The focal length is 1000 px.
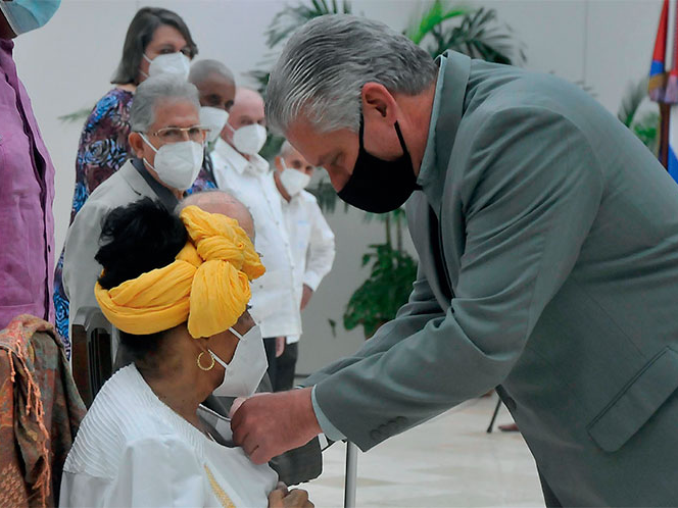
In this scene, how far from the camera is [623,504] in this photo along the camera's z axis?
1.82 metres

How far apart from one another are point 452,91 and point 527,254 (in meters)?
0.39

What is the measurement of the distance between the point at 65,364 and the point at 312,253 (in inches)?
184

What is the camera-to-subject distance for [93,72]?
722 cm

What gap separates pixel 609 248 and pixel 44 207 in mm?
1703

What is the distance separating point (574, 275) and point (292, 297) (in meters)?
3.24

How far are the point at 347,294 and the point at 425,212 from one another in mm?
7117

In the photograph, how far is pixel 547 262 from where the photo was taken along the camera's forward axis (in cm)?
170

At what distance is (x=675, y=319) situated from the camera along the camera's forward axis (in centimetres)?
179

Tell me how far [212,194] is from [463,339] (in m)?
1.68

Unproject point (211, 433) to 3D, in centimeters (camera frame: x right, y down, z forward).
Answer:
(-27, 38, 210)

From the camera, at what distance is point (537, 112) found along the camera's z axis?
68.2 inches

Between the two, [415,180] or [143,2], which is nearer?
[415,180]

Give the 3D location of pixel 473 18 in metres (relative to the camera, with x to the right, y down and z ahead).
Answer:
(1.21, -2.13, 9.02)

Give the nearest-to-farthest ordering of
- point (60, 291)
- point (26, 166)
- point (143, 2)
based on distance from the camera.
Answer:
point (26, 166), point (60, 291), point (143, 2)

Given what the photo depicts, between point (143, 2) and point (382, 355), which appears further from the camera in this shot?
point (143, 2)

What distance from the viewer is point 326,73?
1.81 m

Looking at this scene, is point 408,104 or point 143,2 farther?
point 143,2

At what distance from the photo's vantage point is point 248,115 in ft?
16.9

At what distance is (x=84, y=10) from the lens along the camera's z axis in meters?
7.16

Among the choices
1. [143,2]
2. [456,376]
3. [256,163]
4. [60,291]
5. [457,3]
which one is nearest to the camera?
[456,376]

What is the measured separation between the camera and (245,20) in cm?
851

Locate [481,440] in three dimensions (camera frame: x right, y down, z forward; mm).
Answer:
(946, 1237, 6630)
